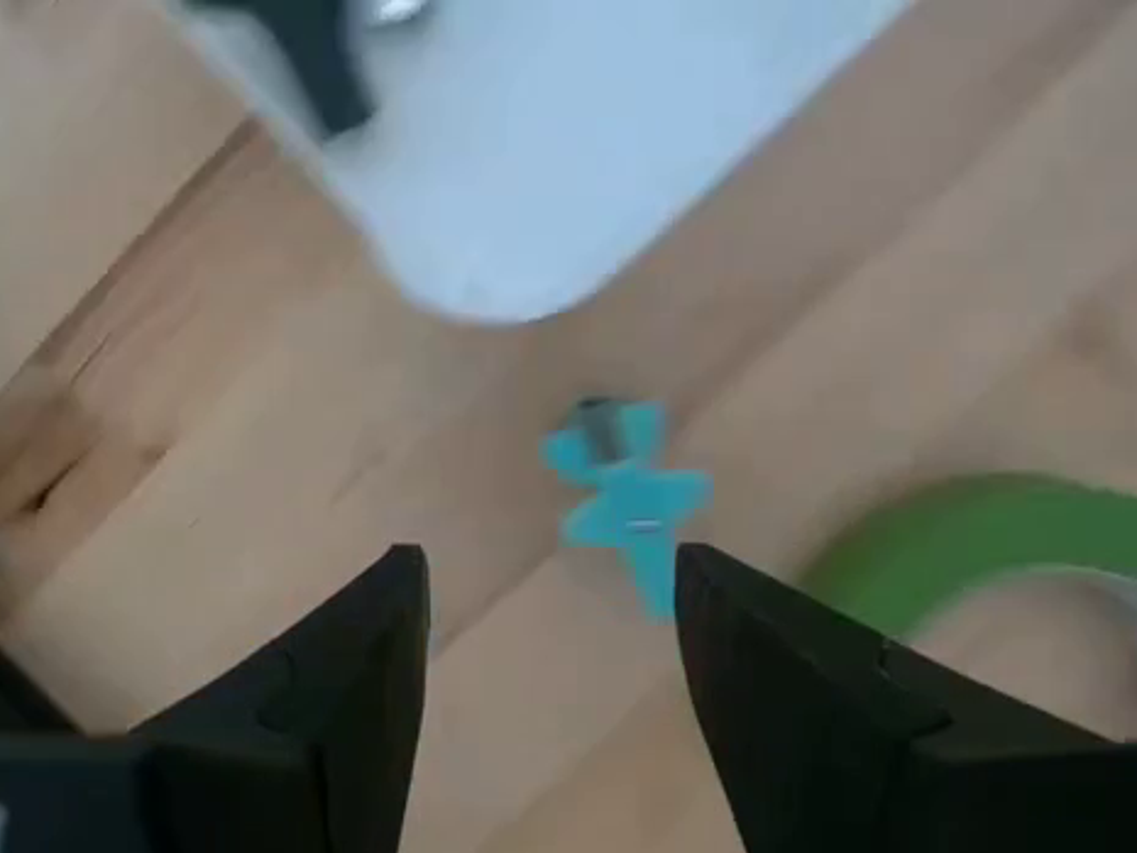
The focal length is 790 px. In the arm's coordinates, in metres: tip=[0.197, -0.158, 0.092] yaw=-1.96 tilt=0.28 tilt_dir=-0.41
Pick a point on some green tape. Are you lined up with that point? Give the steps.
Green tape: at (1030, 563)
Spot straight below the gripper: (522, 491)
Offset right in the picture ≈ 0.120 m
Offset up in the picture ≈ -0.014 m
Picture right, in the arm's axes = (cos(yaw), sin(yaw)) = (cos(-1.96), sin(-1.96)) = (-0.379, -0.925)
Picture up, in the arm's axes = (-sin(yaw), cos(yaw)) = (0.925, -0.379)
Move = offset right * picture right + offset up * picture up = 0.120 * (-0.379, -0.925) + (-0.014) * (0.925, -0.379) = (-0.058, -0.106) m
New position = tip + move = (0.197, -0.158) + (-0.058, -0.106) = (0.139, -0.264) m
Length of the move = sqrt((-0.058)^2 + (-0.106)^2) = 0.121 m
Lined up (within 0.02 m)? 0.121 >= 0.02, so no
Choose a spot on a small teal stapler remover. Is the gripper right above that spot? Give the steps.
Small teal stapler remover: at (622, 490)
Spot straight below the gripper: (522, 491)
Offset right in the picture ≈ 0.026 m
Offset up in the picture ≈ 0.001 m
Picture right, in the arm's axes = (cos(yaw), sin(yaw)) = (cos(-1.96), sin(-1.96)) = (-0.379, -0.925)
Picture up, in the arm's axes = (-sin(yaw), cos(yaw)) = (0.925, -0.379)
Move = offset right * picture right + offset up * picture up = 0.026 * (-0.379, -0.925) + 0.001 * (0.925, -0.379) = (-0.009, -0.024) m
New position = tip + move = (0.197, -0.158) + (-0.009, -0.024) = (0.188, -0.182) m
Length of the move = sqrt((-0.009)^2 + (-0.024)^2) = 0.026 m
Lined up (within 0.02 m)? 0.026 >= 0.02, so no
